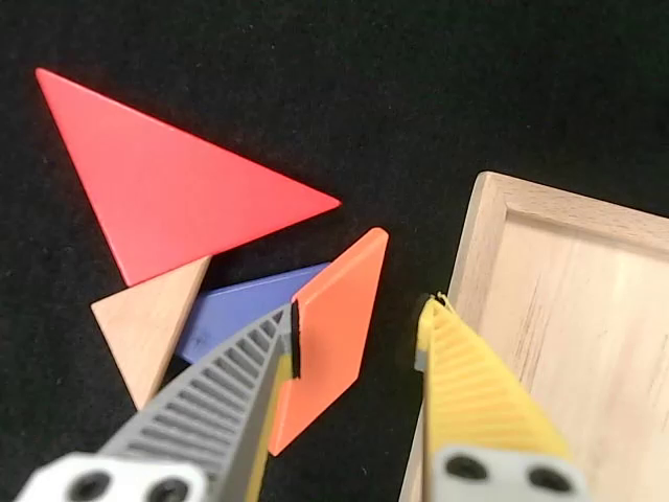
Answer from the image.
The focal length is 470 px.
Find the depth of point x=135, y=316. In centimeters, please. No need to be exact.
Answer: 13 cm.
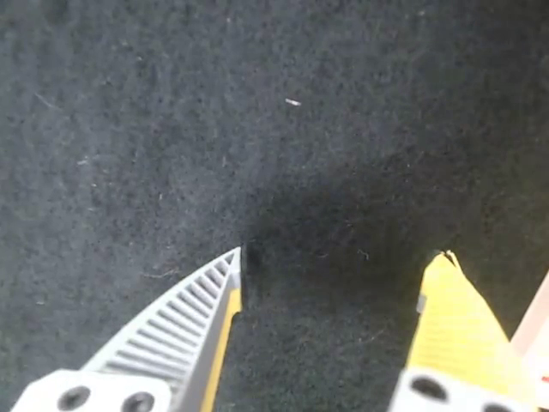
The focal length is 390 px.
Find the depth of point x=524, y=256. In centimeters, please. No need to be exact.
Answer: 13 cm.
